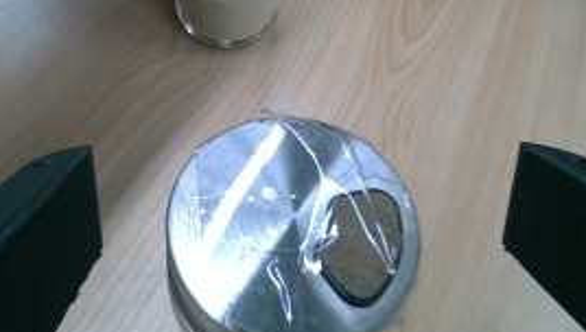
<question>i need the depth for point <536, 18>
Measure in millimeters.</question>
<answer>Roughly 476 millimeters.</answer>
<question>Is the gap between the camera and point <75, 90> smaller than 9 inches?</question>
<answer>no</answer>
